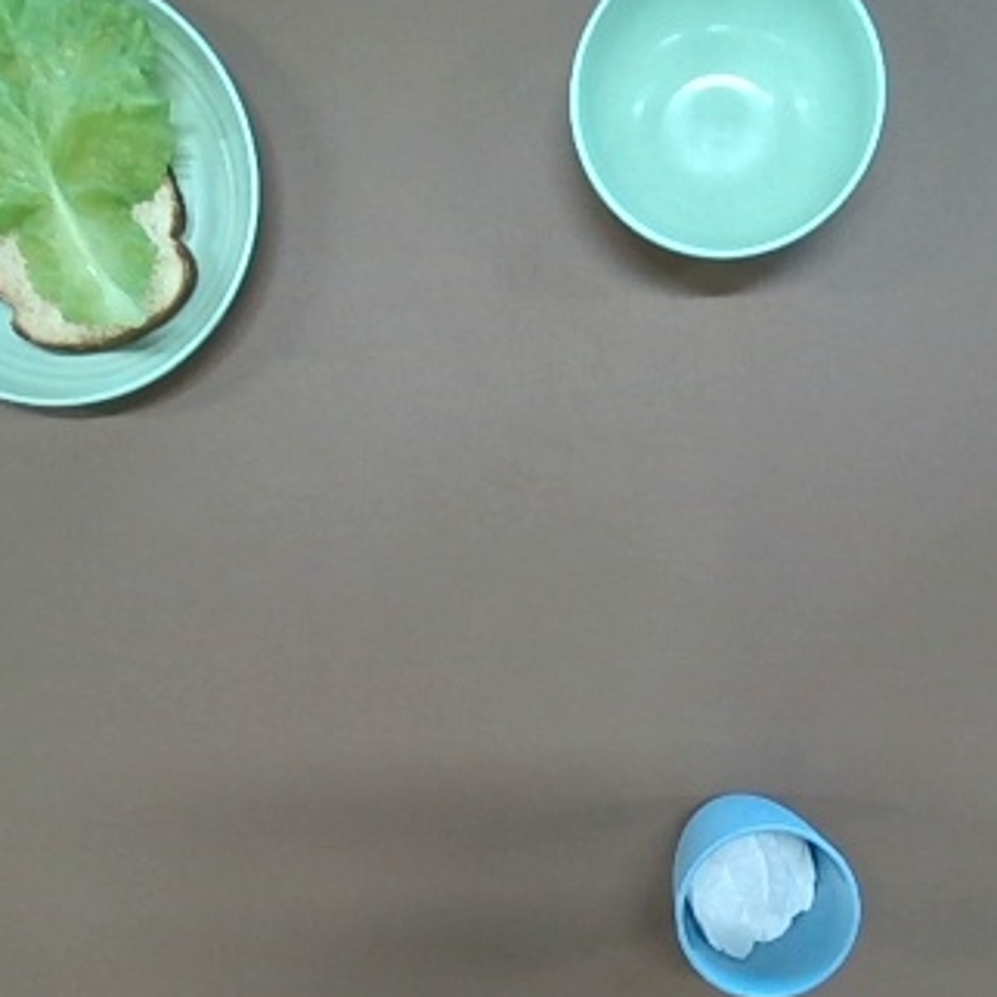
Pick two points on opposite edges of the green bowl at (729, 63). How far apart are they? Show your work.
Actual size ~ 13.6 cm
Edge pixels: (571, 92), (883, 92)
Size in pixels = 883 - 571 = 312 px
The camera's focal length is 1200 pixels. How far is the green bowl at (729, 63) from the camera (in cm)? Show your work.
Distance = focal length * actual size / size in pixels = 1200 * 13.6 / 312 = 52.3 cm
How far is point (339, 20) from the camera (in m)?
0.56
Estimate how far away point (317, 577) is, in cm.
60.2
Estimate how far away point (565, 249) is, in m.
0.58
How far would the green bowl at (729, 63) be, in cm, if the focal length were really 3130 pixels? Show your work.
Distance = focal length * actual size / size in pixels = 3130 * 13.6 / 312 = 136.4 cm
